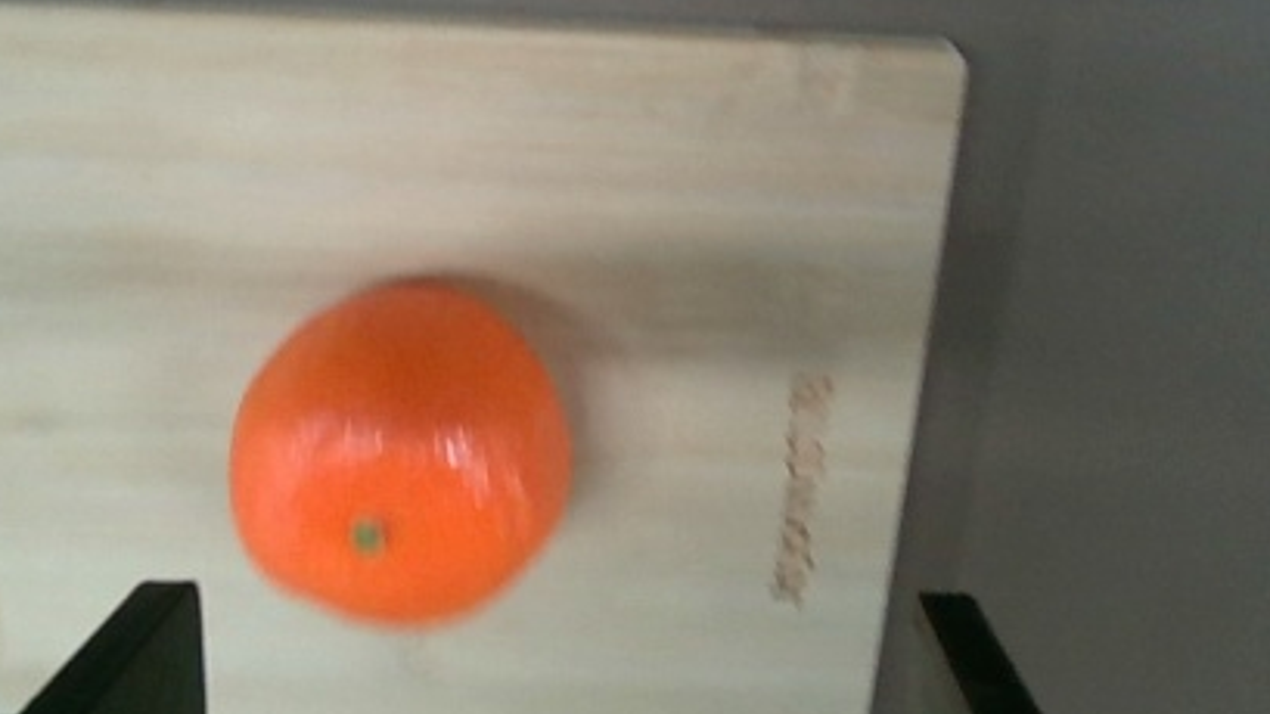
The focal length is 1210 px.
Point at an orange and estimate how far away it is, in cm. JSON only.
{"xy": [399, 439], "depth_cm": 24.5}
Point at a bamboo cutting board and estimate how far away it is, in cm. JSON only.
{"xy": [97, 203], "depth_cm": 28.2}
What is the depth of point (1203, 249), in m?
0.30
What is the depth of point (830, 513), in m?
0.32
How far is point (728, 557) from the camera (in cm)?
32.0
